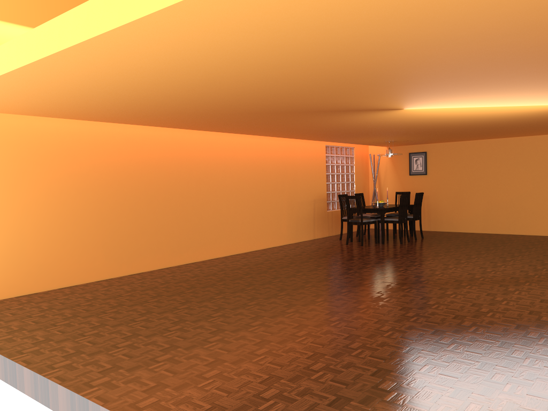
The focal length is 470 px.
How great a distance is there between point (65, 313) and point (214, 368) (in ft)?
6.26

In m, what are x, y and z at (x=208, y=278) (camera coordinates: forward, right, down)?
(5.30, -0.73, 0.81)

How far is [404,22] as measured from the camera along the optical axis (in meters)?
2.05

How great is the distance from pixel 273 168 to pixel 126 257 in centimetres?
296

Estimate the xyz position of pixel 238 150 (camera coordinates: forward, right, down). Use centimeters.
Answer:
(704, -53, -81)

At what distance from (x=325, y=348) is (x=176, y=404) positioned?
3.47 feet

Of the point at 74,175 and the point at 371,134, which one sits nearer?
the point at 74,175

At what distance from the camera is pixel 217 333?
10.9 feet

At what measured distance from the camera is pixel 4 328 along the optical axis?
3.59 meters

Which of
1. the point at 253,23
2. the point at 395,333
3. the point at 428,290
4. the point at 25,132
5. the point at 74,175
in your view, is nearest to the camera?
the point at 253,23

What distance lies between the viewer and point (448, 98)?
4.06 m

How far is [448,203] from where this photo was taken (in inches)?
359

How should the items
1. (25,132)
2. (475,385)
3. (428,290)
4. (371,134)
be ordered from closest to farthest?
(475,385) → (428,290) → (25,132) → (371,134)

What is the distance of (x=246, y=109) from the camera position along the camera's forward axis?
4354 millimetres

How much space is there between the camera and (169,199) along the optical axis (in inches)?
239

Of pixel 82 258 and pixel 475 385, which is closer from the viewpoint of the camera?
pixel 475 385

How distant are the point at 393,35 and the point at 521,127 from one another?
5.26 meters

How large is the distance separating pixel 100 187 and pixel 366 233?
556 cm

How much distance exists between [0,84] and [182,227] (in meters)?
3.44

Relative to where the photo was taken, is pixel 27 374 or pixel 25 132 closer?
pixel 27 374

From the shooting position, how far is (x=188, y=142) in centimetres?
631

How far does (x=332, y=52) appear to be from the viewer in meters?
2.49

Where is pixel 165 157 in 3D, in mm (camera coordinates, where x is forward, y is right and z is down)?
(6009, -1379, -606)
